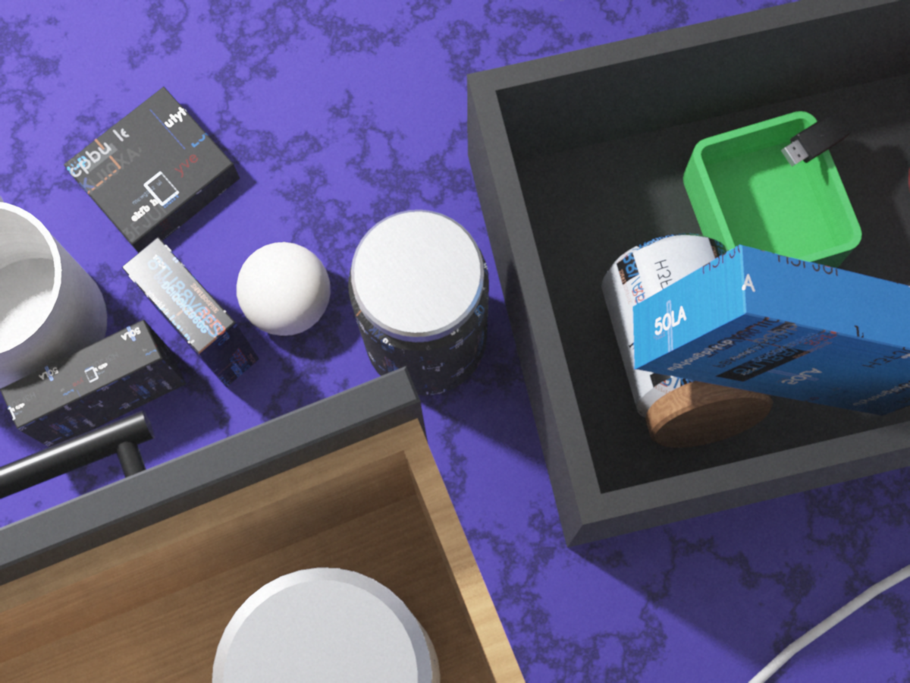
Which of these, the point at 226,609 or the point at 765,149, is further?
the point at 765,149

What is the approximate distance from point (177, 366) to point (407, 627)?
0.475 metres

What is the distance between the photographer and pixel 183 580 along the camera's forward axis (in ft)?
1.694

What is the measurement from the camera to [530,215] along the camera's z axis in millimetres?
873

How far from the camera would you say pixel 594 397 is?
0.844 m

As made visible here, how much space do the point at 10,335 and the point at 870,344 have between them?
1.692 feet

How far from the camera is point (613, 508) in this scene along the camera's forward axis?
710 millimetres

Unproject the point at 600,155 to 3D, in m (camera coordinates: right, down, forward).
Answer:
(0.094, -0.120, 0.883)

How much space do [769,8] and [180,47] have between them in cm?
38.4

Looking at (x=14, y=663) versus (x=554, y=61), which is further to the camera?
(x=554, y=61)

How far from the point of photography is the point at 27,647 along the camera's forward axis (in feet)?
1.702

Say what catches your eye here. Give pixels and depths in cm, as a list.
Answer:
- tray (771, 194): 87.2 cm
- ball (283, 288): 80.8 cm

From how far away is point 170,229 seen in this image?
0.869 metres

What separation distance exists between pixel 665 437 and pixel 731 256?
0.517 feet

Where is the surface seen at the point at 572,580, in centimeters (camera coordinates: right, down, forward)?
(7.0, 14.3, 82.0)

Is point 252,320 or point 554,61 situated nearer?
point 554,61

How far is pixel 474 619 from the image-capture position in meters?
0.429

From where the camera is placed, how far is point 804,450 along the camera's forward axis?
0.716 m
